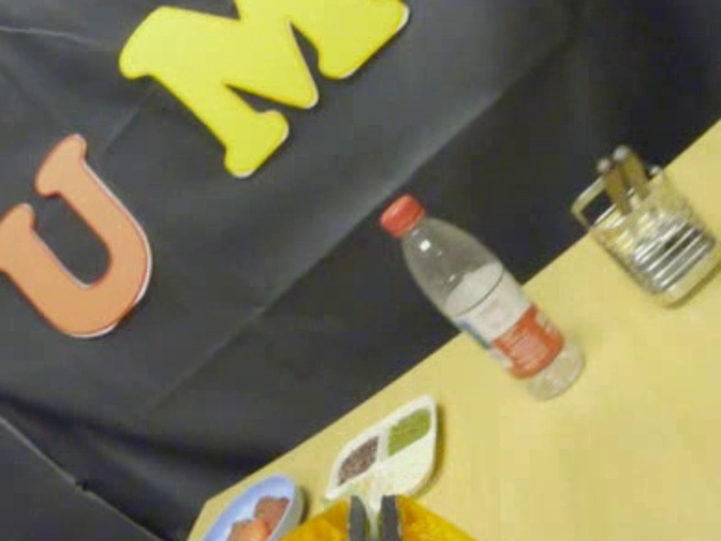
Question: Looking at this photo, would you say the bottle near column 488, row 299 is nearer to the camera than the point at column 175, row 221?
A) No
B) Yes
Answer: B

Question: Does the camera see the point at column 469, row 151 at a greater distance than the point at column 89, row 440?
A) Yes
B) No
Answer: B

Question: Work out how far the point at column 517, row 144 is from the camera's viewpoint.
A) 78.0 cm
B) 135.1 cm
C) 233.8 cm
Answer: A

